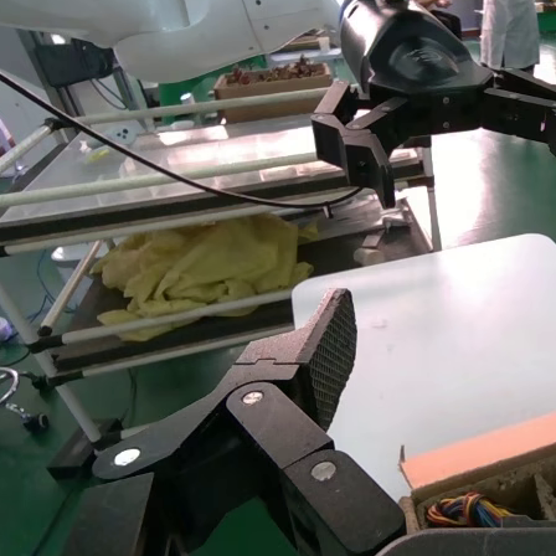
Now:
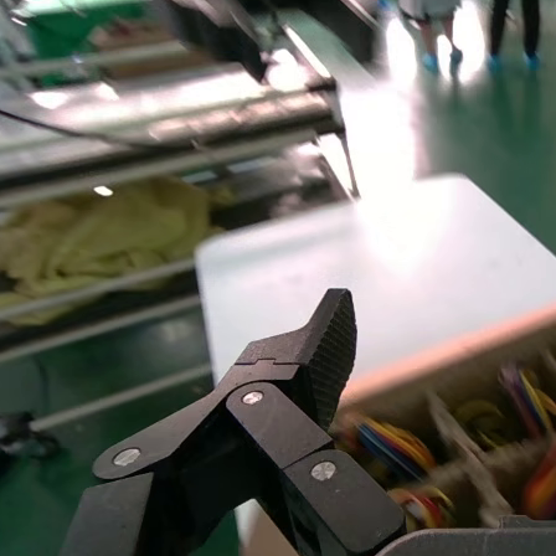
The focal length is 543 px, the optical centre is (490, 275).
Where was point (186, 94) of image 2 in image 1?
[292, 140]
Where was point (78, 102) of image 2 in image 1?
[196, 141]
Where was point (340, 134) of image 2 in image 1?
[429, 185]
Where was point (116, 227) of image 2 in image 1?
[217, 257]
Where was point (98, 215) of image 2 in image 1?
[204, 245]
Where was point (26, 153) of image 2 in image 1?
[154, 187]
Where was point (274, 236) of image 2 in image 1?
[362, 280]
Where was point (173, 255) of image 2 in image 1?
[262, 286]
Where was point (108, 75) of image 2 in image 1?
[222, 117]
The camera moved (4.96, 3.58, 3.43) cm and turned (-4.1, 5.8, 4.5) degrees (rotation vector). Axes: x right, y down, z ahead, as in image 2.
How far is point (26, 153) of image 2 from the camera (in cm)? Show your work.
Match in image 1: (154, 187)
Lens distortion: too large to triangulate
Depth by eye ≈ 122.9 cm
